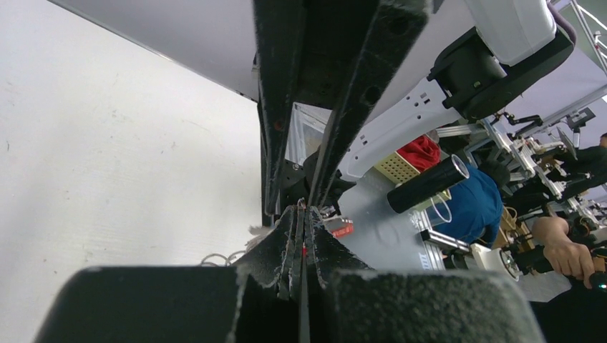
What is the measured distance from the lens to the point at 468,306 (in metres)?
0.031

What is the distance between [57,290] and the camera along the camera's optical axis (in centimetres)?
32.2

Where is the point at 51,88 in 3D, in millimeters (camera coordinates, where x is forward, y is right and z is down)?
(428, -358, -120)

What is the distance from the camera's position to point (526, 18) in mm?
337

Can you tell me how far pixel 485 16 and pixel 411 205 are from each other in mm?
577

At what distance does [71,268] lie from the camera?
1.116ft

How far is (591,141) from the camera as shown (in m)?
3.474

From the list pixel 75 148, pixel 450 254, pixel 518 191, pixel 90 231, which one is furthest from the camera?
pixel 518 191

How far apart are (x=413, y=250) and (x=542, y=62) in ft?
1.920

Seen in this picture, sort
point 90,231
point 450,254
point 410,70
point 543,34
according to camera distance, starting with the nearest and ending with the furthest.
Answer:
1. point 543,34
2. point 90,231
3. point 410,70
4. point 450,254

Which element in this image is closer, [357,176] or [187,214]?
[187,214]

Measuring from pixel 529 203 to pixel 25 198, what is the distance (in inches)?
166.95

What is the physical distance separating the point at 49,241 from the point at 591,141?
472.7 cm

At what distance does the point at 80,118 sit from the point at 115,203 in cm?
13.8

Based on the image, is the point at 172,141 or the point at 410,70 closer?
the point at 172,141

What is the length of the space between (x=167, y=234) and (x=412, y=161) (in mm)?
745

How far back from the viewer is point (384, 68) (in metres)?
0.143

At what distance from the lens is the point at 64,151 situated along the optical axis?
398mm

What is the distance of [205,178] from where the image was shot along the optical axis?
1.699 feet

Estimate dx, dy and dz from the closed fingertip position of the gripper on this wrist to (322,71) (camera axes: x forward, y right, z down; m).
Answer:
(0.014, 0.009, -0.073)

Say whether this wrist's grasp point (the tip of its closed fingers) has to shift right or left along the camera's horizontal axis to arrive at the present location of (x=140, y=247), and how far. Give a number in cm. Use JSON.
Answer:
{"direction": "left", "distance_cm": 21.4}

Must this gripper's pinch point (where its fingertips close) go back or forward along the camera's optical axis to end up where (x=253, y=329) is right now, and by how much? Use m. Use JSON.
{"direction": "back", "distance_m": 0.109}

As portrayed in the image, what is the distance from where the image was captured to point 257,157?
24.64 inches

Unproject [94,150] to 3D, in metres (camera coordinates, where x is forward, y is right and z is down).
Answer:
(0.423, -0.294, -0.033)

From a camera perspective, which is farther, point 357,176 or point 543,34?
point 357,176

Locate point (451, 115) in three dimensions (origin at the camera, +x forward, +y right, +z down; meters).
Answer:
(0.424, 0.196, -0.081)

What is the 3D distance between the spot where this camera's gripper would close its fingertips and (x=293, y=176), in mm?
492
